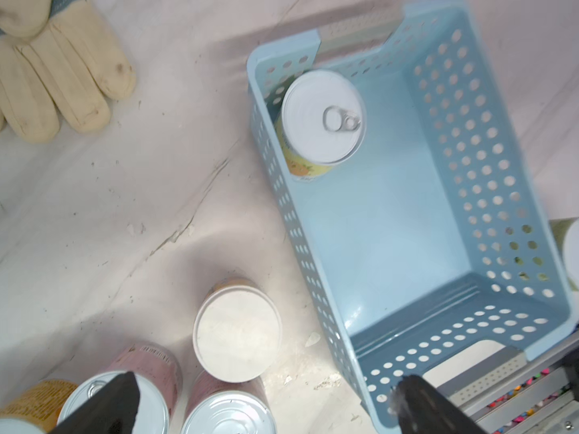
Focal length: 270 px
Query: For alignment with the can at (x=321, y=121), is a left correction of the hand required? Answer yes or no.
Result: no
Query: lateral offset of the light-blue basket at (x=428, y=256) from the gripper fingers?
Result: right 18.0 cm
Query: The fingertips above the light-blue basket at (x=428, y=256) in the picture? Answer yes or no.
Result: no
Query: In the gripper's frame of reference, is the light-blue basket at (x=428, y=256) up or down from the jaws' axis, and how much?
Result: down 7.0 cm
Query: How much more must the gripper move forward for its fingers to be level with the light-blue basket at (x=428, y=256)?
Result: 20.3 cm
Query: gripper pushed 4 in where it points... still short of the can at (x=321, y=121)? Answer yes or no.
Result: yes
